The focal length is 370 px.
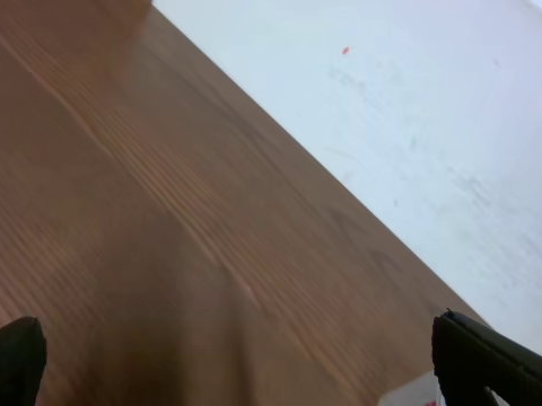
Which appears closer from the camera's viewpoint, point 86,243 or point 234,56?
point 86,243

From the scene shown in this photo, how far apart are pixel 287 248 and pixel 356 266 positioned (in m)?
0.121

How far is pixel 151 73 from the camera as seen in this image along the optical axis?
0.536 metres

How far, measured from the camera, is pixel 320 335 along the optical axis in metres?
0.397

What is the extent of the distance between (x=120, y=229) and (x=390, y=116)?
446 mm

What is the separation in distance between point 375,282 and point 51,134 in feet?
1.456

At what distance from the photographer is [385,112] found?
0.589 meters

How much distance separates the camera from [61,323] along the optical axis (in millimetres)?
255

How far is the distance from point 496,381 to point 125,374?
0.254 meters

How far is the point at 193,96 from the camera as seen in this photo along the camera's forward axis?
0.565m

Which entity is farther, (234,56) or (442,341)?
(234,56)

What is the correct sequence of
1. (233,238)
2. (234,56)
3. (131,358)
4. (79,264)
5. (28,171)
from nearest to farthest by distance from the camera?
(131,358) → (79,264) → (28,171) → (233,238) → (234,56)

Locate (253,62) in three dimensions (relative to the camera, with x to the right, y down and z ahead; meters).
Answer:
(-0.032, -0.252, 0.655)

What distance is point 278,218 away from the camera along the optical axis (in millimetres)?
490

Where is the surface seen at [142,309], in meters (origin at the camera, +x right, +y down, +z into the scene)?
(-0.107, 0.089, 0.298)

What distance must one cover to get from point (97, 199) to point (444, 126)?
489 millimetres

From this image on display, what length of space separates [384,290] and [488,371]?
0.472m

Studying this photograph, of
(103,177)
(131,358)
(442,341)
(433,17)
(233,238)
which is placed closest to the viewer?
(442,341)

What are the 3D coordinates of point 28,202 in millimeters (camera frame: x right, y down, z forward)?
(-205, 0, 297)

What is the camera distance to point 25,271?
26.2 cm

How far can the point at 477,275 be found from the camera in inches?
24.38

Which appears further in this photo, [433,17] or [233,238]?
[433,17]

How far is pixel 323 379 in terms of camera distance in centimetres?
36.1
